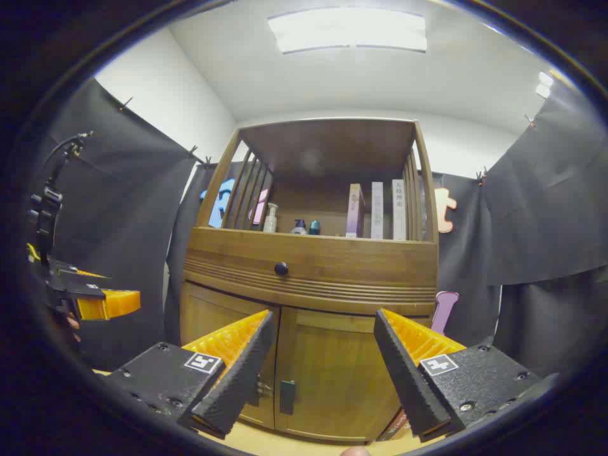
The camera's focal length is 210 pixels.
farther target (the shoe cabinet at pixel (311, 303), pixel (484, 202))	pixel (484, 202)
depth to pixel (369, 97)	70.4 inches
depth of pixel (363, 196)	28.5 inches
